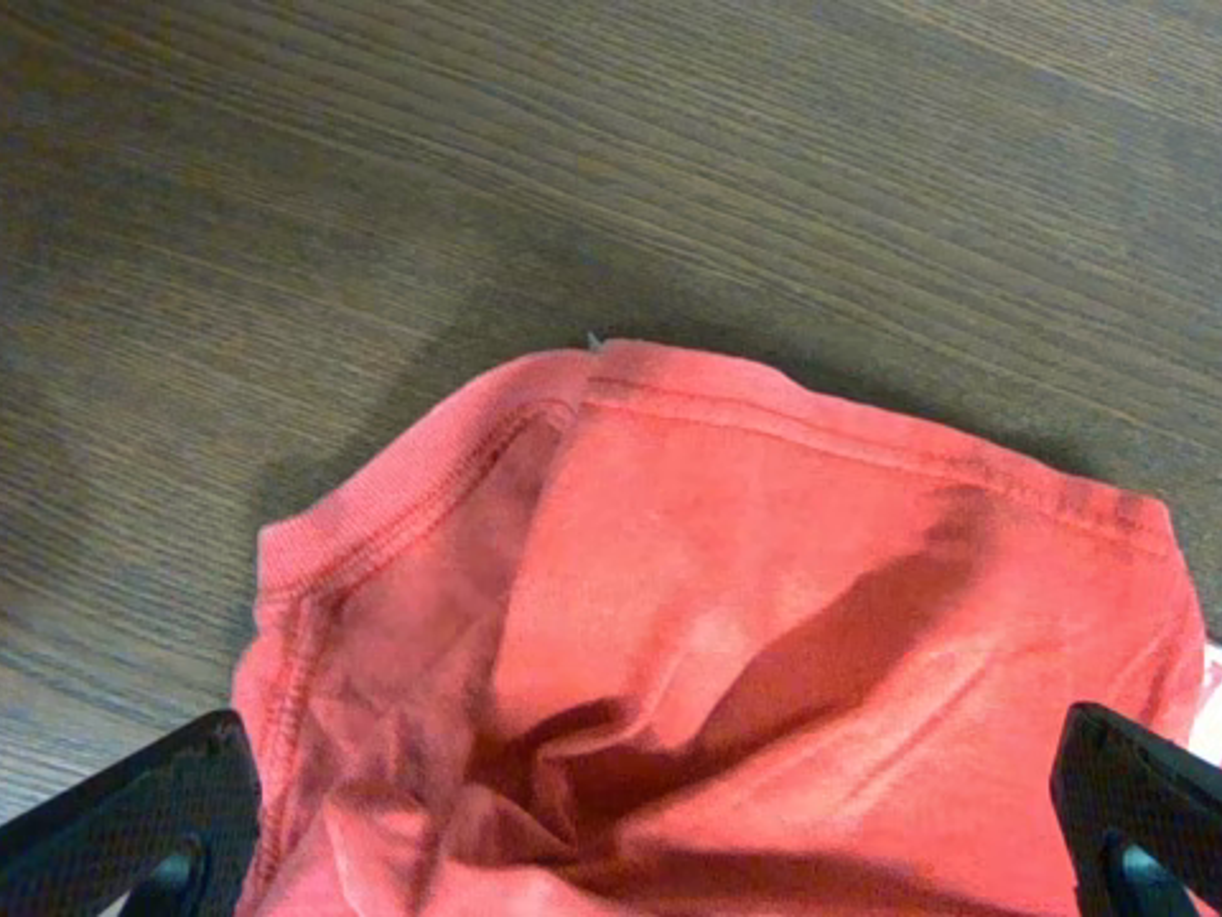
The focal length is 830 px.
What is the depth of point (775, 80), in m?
0.255
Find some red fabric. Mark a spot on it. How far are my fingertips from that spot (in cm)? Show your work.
Where the fingertips would meet: at (653, 753), depth ~ 9.5 cm
Red fabric: at (696, 620), depth ~ 21.2 cm
Ahead = object depth - fingertip depth = 21.2 - 9.5 = 11.7 cm
Right of the fingertips ~ 1.0 cm
Down from the fingertips ~ 0.7 cm
Total distance = sqrt(ahead**2 + right**2 + down**2) = sqrt(11.7**2 + 1.0**2 + 0.7**2) = 11.8 cm
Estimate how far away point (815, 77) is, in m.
0.257
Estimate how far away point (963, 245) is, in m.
0.254
